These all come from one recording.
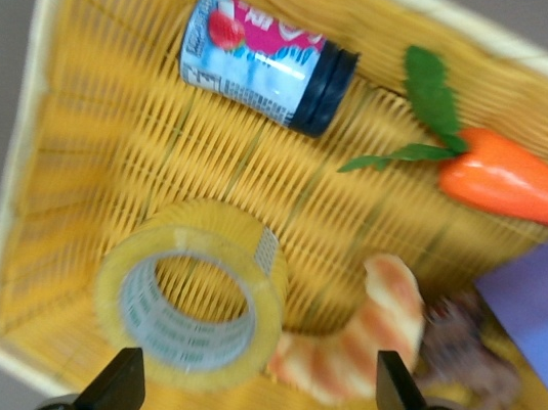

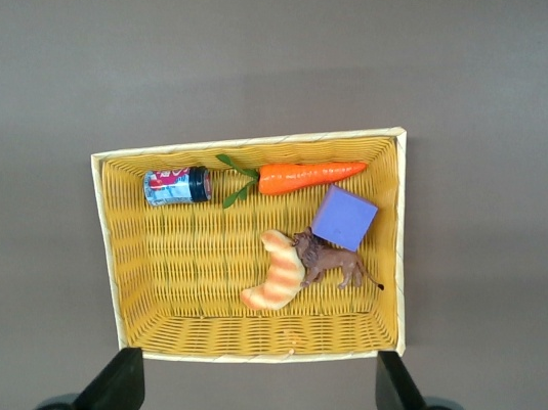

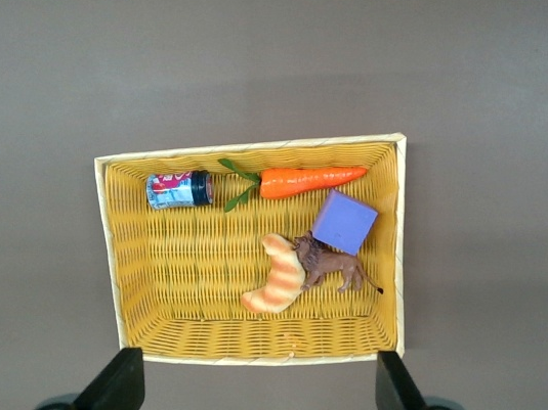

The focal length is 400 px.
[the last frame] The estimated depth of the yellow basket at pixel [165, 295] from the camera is 0.598 meters.
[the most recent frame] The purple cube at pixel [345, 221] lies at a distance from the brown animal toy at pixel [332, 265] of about 0.074 meters.
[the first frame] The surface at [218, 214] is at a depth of 0.244 meters.
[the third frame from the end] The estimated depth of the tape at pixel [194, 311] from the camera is 0.289 meters.
